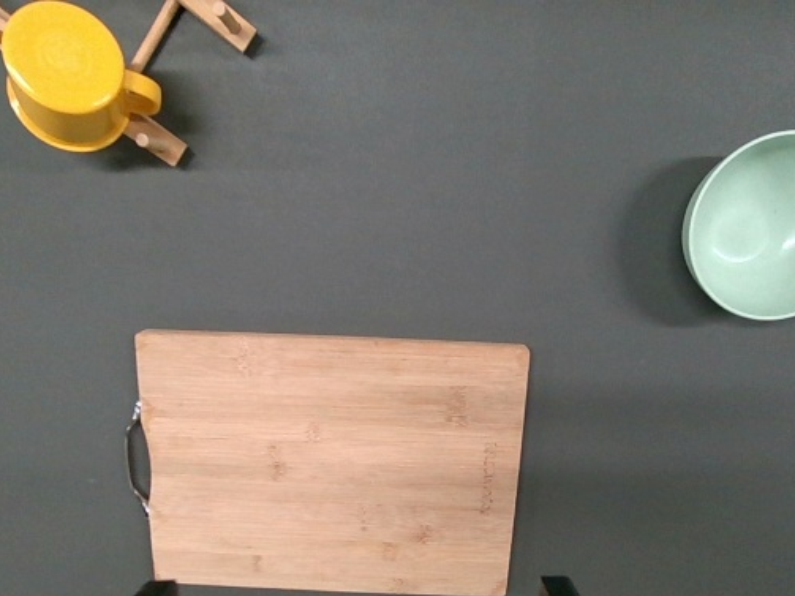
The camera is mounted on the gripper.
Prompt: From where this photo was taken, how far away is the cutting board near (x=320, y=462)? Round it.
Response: Close to 54 cm.

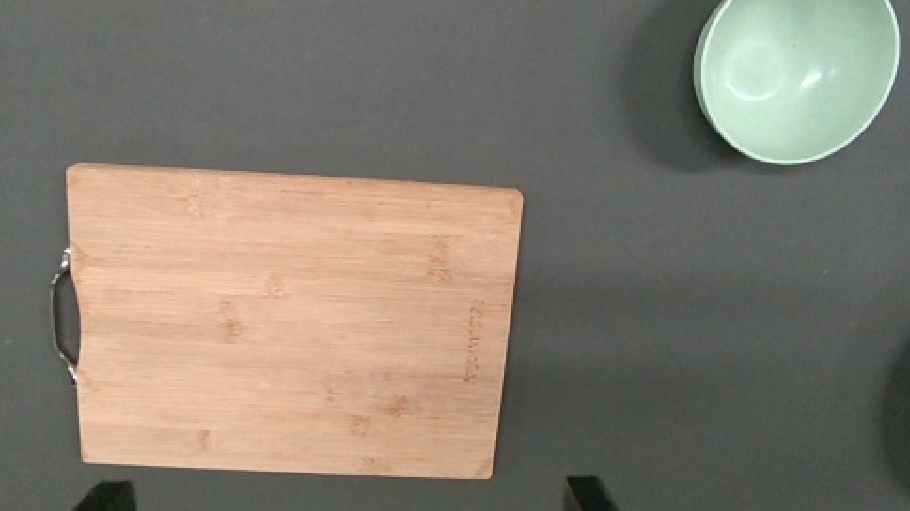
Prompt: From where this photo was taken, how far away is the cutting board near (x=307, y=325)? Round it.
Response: Close to 55 cm.

